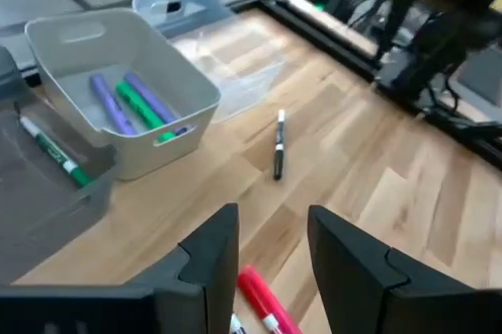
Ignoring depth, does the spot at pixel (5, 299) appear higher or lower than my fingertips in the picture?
The spot at pixel (5, 299) is lower in the picture.
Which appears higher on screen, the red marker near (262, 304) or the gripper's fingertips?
In the 2D image, the gripper's fingertips appear higher than the red marker near (262, 304).
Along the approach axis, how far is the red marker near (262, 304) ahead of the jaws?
The red marker near (262, 304) is 150 millimeters ahead.
